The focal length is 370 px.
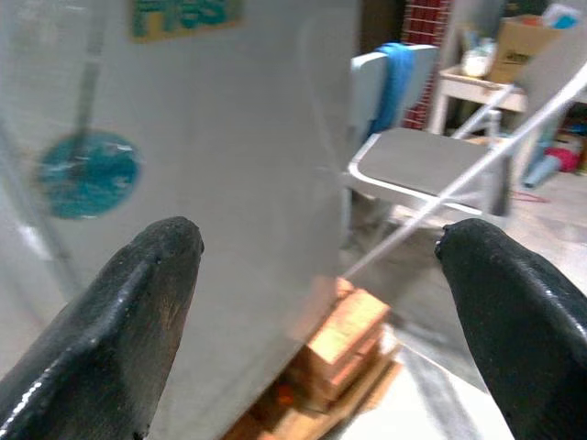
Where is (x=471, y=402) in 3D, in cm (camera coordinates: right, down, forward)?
(40.9, 42.8, 84.3)

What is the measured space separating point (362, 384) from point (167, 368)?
0.845m

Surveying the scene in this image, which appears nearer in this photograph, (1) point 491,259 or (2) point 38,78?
(1) point 491,259

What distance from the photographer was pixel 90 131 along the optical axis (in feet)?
0.872

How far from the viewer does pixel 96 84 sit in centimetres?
25.8

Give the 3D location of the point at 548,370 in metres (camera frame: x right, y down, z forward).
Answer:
(0.044, 0.026, 0.063)

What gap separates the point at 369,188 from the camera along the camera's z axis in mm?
884

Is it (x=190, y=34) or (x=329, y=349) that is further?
(x=329, y=349)

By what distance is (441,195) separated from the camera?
2.592 ft

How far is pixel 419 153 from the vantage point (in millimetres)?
967

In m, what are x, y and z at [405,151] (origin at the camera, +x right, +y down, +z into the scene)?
(0.296, -0.174, 0.974)

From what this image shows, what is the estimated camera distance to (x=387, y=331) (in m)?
0.988

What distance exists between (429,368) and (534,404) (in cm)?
95.3

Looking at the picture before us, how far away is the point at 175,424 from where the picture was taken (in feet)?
1.607

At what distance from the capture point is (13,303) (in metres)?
0.269

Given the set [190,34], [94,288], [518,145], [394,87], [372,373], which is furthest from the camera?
[394,87]

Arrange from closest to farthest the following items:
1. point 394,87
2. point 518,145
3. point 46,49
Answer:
point 46,49 < point 518,145 < point 394,87

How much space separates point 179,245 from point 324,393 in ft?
2.661

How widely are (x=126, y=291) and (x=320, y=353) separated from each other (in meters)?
0.733

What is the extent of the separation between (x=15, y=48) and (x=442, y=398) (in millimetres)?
968

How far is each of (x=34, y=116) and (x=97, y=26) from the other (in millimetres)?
74

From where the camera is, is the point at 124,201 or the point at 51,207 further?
the point at 124,201

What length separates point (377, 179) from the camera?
87.4cm
